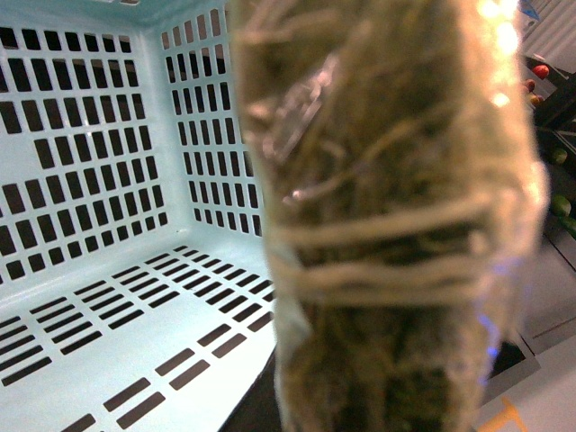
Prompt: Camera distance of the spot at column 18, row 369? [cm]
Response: It's roughly 21.2 centimeters from the lens.

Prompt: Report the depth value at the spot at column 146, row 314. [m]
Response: Roughly 0.252 meters from the viewpoint.

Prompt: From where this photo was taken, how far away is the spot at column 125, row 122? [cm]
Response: Its depth is about 30.0 centimeters.

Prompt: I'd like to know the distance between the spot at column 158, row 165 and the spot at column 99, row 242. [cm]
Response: I get 8.5 centimeters.

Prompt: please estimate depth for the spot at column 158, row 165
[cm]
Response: About 32.8 centimeters.

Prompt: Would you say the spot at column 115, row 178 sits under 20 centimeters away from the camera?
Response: no

